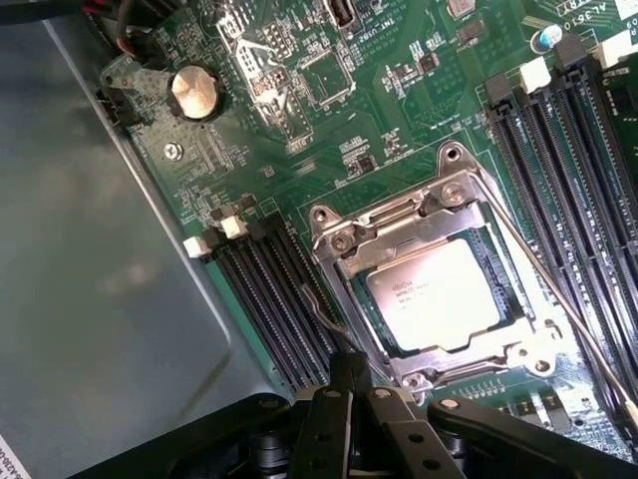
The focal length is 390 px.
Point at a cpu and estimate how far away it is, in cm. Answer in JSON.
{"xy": [434, 293], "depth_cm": 15.3}
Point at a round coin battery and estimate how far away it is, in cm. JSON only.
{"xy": [194, 92], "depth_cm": 15.4}
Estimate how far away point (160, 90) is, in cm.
16.3
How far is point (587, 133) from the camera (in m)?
0.126
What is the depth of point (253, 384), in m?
0.188
